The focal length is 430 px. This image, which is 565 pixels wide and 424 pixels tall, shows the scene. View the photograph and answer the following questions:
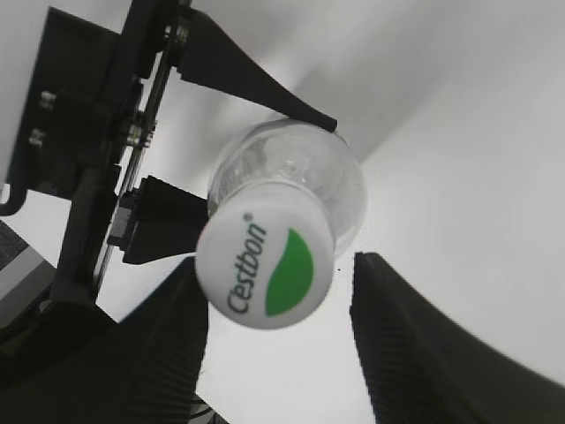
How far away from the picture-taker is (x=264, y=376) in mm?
305

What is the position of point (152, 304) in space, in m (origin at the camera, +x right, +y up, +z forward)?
(-0.028, -0.023, 0.091)

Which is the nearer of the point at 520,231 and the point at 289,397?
the point at 520,231

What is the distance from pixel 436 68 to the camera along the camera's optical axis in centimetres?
24.7

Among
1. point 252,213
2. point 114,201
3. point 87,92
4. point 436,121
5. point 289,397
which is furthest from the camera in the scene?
point 289,397

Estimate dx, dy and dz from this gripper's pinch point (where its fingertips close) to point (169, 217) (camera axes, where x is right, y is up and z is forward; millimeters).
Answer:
(-47, 16, 63)

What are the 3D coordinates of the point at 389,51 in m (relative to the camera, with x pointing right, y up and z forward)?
(0.060, 0.082, 0.249)

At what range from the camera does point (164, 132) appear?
275 mm

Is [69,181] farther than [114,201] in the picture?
No

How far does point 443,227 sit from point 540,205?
0.055 m

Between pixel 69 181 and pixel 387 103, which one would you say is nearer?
pixel 69 181

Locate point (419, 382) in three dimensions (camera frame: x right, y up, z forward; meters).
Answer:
(0.022, -0.030, 0.070)

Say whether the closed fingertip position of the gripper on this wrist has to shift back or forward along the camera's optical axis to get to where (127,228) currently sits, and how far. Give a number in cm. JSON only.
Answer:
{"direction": "forward", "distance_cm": 5.5}

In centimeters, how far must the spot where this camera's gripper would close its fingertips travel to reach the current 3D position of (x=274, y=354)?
19.8

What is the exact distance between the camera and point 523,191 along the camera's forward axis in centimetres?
25.5

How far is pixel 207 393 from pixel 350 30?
26.3 cm

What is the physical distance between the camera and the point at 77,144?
0.459ft

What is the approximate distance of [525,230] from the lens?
25.9 centimetres

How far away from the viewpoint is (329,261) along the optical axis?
0.098m

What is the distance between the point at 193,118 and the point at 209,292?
0.621 ft

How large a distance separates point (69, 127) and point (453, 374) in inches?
4.97

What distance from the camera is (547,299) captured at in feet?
0.872

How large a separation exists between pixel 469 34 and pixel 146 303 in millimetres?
228

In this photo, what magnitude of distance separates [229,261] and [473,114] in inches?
8.03

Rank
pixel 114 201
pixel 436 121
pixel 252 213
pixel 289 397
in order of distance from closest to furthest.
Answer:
pixel 252 213 → pixel 114 201 → pixel 436 121 → pixel 289 397

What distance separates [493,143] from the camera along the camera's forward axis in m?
0.251

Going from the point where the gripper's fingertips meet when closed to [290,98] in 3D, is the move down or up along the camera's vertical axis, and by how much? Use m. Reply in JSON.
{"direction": "up", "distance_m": 0.064}
